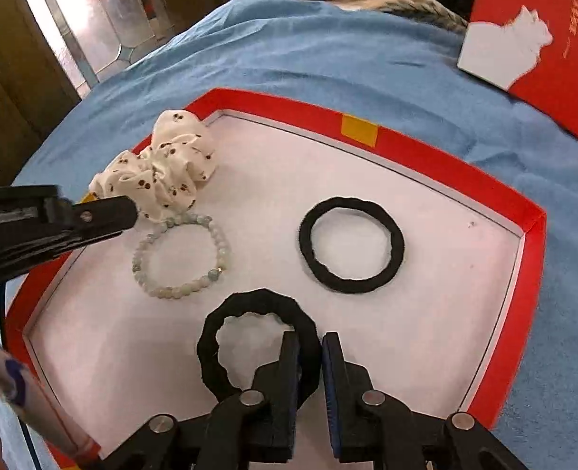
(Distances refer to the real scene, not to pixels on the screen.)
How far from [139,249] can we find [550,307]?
0.246m

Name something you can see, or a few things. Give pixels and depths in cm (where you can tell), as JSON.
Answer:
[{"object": "red box lid", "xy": [563, 32]}, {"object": "ruffled black scrunchie", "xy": [255, 341], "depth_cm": 12.7}, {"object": "pale bead bracelet", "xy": [181, 255]}, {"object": "blue cloth", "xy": [264, 60], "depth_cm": 30.1}, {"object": "shallow red-rimmed tray", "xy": [435, 160], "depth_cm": 14.9}, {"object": "plain black hair band", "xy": [352, 246]}]

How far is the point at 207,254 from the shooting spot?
0.156m

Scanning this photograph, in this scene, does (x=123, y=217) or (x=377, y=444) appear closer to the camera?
(x=377, y=444)

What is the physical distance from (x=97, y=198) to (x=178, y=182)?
0.058 meters

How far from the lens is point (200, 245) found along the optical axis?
0.160m

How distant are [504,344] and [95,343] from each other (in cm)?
21.5

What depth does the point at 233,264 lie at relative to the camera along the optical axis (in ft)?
0.493

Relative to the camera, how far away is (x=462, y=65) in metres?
0.244

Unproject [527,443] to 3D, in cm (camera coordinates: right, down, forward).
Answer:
(11.6, 9.8, 7.8)

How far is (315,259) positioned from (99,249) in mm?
148

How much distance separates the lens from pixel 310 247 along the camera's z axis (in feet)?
0.475

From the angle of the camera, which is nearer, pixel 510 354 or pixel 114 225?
pixel 510 354

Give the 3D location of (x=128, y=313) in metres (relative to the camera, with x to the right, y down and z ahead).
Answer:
(-0.091, 0.042, 0.143)

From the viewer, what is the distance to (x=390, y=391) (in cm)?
10.6

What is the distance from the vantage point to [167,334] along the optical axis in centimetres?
13.4

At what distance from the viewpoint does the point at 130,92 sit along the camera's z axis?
32.4 cm

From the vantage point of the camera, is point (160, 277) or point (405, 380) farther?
point (160, 277)
